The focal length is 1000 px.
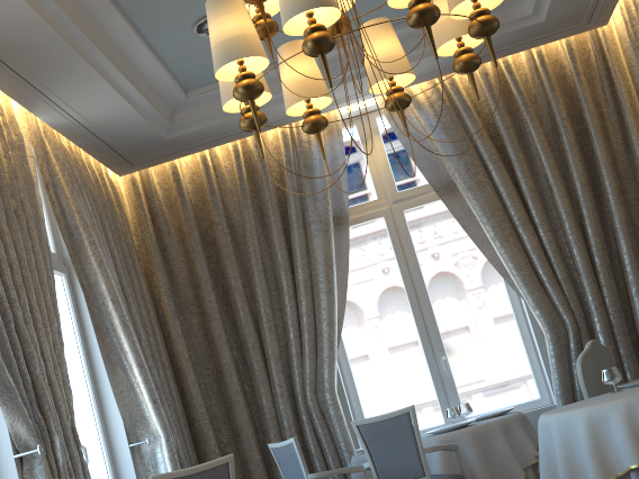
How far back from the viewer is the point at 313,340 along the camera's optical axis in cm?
944

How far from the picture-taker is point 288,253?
32.5 ft

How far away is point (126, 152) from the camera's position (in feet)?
30.6

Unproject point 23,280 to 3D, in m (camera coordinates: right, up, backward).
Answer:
(-1.99, -0.27, -6.57)

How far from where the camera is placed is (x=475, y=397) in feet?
52.5

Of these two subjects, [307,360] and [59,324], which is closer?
[59,324]

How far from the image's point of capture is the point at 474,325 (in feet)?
53.1

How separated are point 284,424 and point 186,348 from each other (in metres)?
1.21

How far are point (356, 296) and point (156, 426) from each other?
27.6 ft

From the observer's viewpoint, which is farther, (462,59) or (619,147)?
(619,147)

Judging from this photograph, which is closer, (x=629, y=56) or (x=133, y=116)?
(x=133, y=116)

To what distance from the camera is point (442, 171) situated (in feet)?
32.3

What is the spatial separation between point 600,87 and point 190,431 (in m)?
5.14

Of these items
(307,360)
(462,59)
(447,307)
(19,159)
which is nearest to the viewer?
(462,59)

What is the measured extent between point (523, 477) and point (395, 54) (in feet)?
12.5

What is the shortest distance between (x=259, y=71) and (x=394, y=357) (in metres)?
12.0

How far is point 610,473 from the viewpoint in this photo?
5916mm

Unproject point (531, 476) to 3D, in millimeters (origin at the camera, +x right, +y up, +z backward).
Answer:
(1643, -1841, -7831)

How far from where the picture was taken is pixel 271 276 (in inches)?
386

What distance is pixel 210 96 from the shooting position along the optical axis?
9095mm

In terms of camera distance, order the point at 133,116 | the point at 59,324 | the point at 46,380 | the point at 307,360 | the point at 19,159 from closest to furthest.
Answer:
the point at 46,380
the point at 59,324
the point at 19,159
the point at 133,116
the point at 307,360

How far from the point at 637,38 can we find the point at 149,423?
5506 mm

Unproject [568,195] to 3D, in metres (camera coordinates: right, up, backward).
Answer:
(2.37, 0.42, -9.70)
